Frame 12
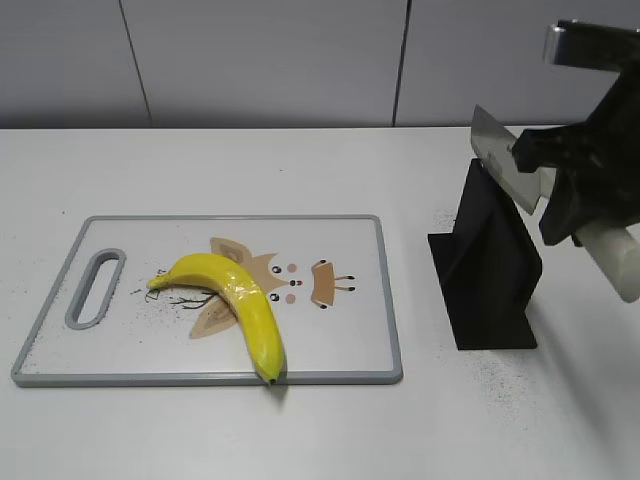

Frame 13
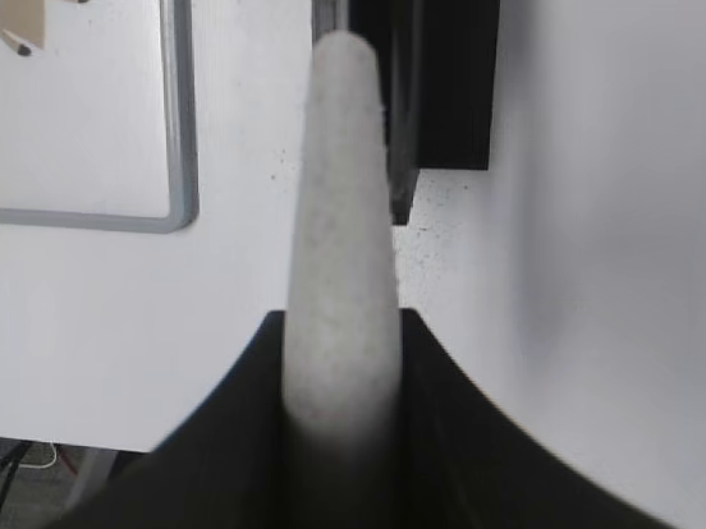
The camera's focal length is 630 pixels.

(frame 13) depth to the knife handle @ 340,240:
0.096 m
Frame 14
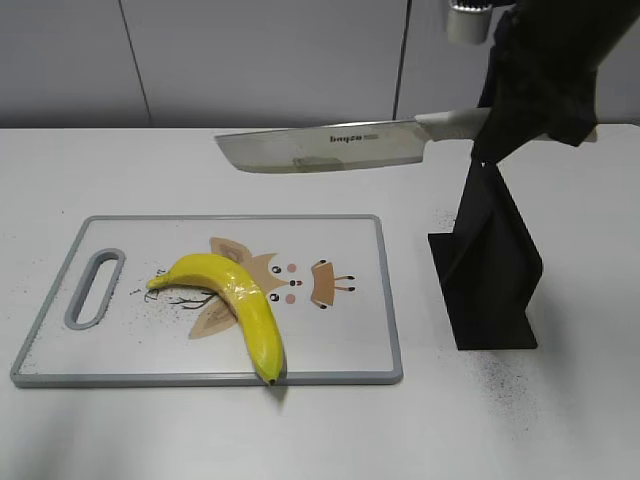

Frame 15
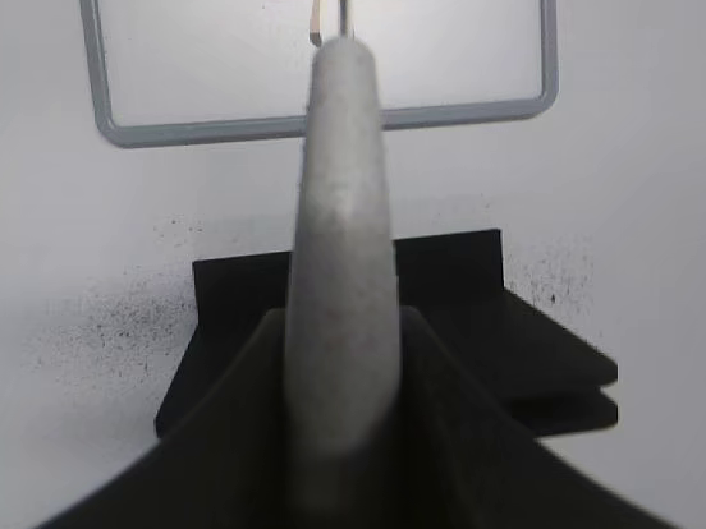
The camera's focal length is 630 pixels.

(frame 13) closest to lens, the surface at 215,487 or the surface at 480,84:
the surface at 215,487
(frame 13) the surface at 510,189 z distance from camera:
0.273 m
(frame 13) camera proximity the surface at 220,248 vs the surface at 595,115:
the surface at 595,115
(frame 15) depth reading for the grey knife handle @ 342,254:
0.094 m
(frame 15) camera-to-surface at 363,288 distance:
0.094 m
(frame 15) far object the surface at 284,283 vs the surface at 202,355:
the surface at 284,283
